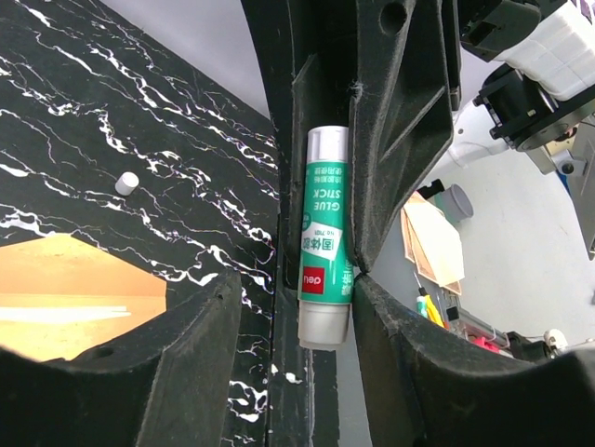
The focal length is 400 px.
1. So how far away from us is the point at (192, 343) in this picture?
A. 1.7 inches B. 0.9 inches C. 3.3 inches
C.
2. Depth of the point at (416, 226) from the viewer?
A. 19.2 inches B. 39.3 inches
B.
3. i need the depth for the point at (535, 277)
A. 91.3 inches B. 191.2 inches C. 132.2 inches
A.
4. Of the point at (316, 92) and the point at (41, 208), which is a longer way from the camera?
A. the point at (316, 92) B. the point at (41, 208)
B.
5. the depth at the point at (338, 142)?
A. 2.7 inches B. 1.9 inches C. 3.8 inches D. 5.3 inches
D.
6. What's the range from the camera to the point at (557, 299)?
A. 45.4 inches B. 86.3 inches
B.
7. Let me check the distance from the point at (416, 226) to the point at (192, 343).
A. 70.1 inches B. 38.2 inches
B.
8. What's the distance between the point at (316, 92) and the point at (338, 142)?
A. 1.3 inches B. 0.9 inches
B.
